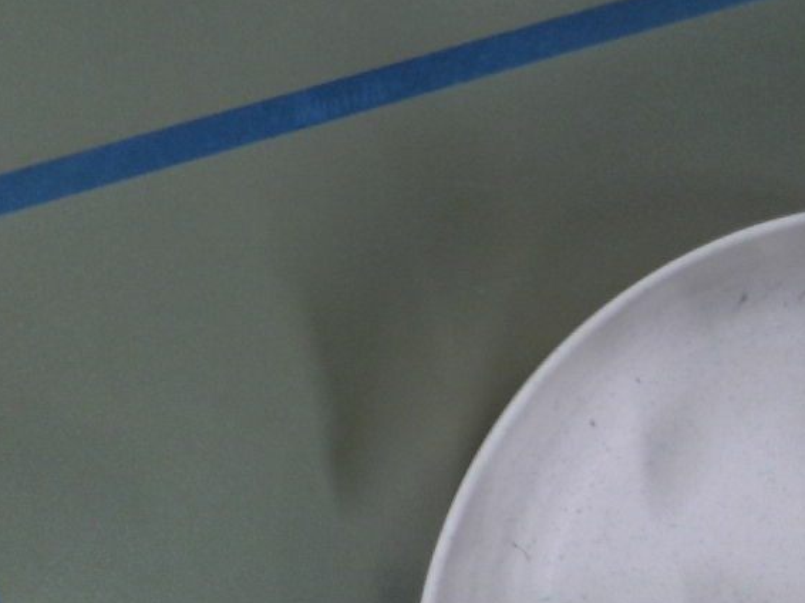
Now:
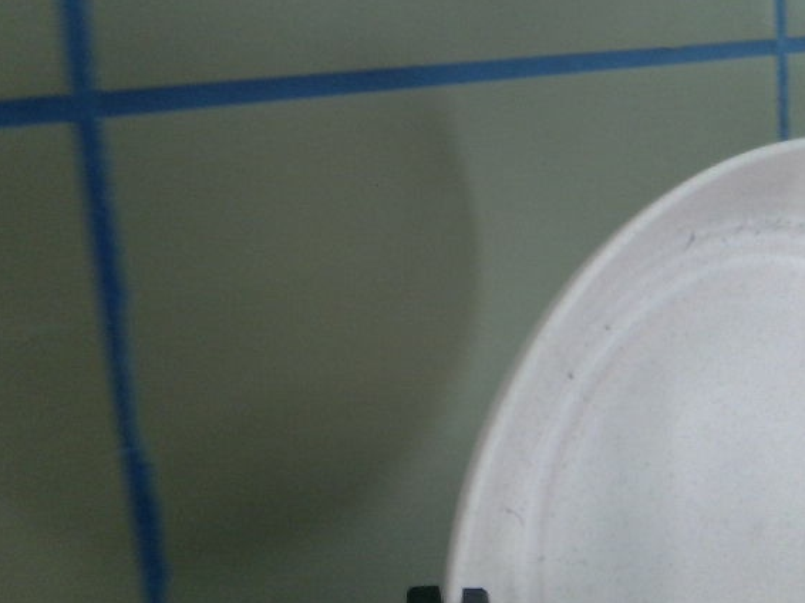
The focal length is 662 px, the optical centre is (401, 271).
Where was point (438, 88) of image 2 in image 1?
out of view
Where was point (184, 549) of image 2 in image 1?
out of view
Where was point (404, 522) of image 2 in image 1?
out of view
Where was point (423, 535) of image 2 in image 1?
out of view
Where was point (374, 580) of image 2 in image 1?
out of view
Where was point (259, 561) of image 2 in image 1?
out of view
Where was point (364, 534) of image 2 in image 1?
out of view
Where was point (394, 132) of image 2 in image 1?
out of view
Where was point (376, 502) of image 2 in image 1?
out of view
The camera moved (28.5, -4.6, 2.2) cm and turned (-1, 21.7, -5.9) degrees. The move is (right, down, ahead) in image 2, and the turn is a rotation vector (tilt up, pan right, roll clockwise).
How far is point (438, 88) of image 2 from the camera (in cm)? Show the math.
Same point in image 1: out of view, so can't triangulate
Depth ≈ 31.2 cm
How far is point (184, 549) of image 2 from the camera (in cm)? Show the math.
Same point in image 1: out of view, so can't triangulate
Depth ≈ 28.0 cm
